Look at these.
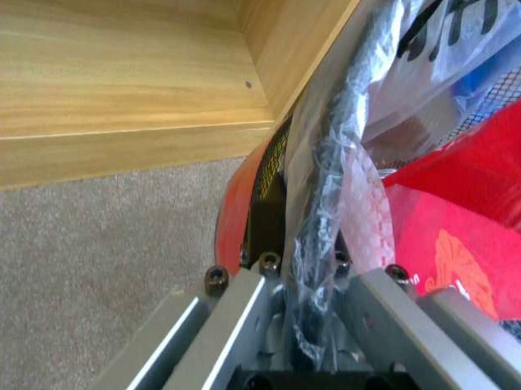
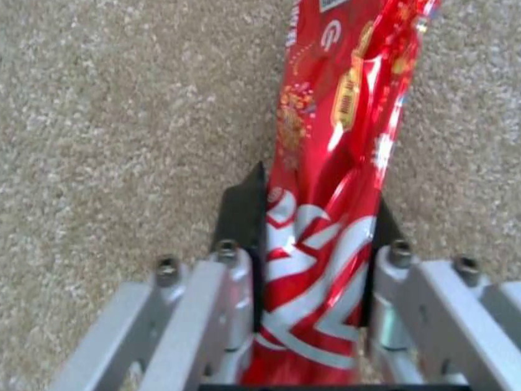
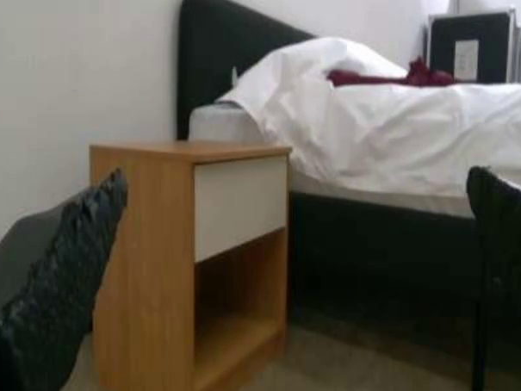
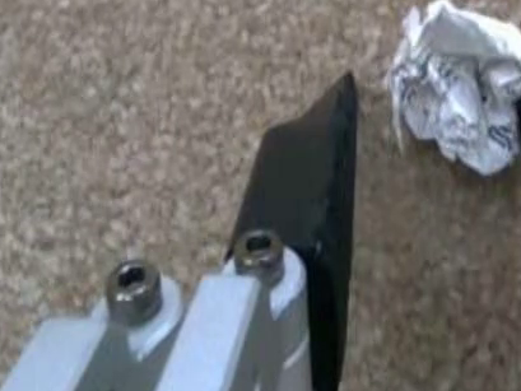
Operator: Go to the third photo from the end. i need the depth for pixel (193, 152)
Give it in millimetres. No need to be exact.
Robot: 136 millimetres
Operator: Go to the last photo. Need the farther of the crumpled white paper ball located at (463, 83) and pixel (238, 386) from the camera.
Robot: The crumpled white paper ball located at (463, 83)
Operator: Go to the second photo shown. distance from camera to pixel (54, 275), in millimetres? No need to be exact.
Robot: 135 millimetres
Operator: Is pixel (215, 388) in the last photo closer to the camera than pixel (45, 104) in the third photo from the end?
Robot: Yes
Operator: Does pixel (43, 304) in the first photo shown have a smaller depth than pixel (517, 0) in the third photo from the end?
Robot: No
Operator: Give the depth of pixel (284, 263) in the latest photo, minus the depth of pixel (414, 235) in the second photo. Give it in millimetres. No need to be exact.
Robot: -45 millimetres
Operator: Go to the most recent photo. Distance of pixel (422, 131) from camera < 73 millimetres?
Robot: No
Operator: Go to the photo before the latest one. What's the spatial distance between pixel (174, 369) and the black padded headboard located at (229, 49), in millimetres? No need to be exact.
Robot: 1000 millimetres
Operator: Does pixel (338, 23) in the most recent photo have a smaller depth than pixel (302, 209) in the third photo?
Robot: Yes
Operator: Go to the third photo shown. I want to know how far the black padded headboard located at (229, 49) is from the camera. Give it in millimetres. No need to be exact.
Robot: 1589 millimetres
